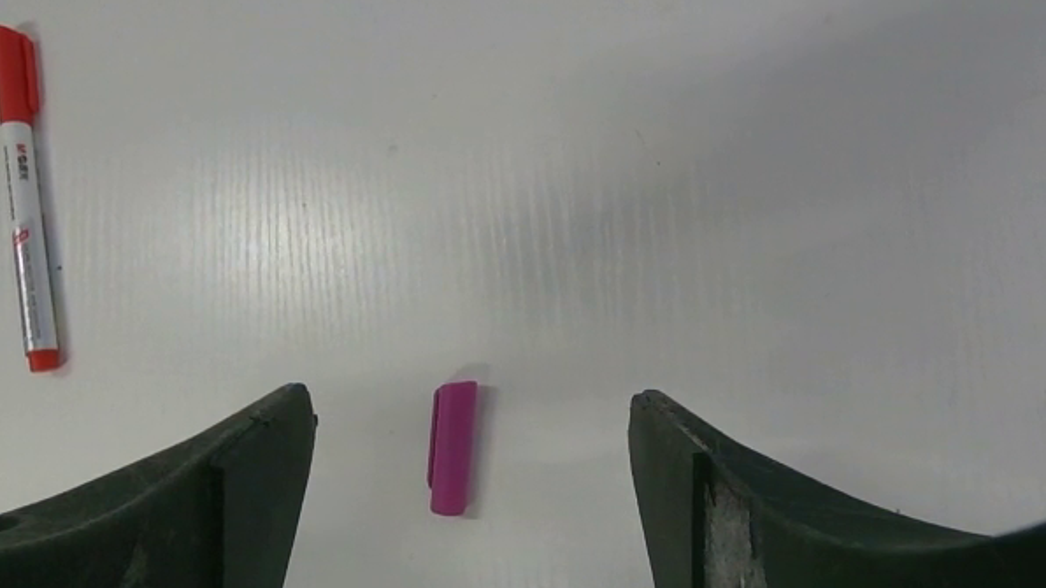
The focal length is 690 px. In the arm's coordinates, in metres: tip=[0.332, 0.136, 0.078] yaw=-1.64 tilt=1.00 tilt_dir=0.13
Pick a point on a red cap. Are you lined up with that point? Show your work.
Red cap: pixel (14, 51)
Spot straight below the gripper: (551, 391)
Gap right in the picture ≈ -0.217 m
Gap up in the picture ≈ 0.133 m
Picture right, in the arm's axes = (cos(yaw), sin(yaw)) = (cos(-1.64), sin(-1.64)) = (-0.069, -0.998)
Picture up, in the arm's axes = (-sin(yaw), cos(yaw)) = (0.998, -0.069)
Move = gap right · picture right + gap up · picture up = -0.217 · (-0.069, -0.998) + 0.133 · (0.998, -0.069) = (0.148, 0.207) m
New position = tip + move = (0.332, 0.136) + (0.148, 0.207) = (0.480, 0.343) m
Length of the move = √(0.148² + 0.207²) = 0.254 m
Lined up (within 0.02 m)? 0.254 ≥ 0.02, so no
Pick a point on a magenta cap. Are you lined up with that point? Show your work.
Magenta cap: pixel (455, 401)
Spot straight below the gripper: (551, 391)
Gap right in the picture ≈ -0.029 m
Gap up in the picture ≈ -0.003 m
Picture right, in the arm's axes = (cos(yaw), sin(yaw)) = (cos(-1.64), sin(-1.64)) = (-0.069, -0.998)
Picture up, in the arm's axes = (-sin(yaw), cos(yaw)) = (0.998, -0.069)
Move = gap right · picture right + gap up · picture up = -0.029 · (-0.069, -0.998) + (-0.003) · (0.998, -0.069) = (-0.001, 0.029) m
New position = tip + move = (0.332, 0.136) + (-0.001, 0.029) = (0.331, 0.165) m
Length of the move = √((-0.001)² + 0.029²) = 0.029 m
Lined up (within 0.02 m)? 0.029 ≥ 0.02, so no
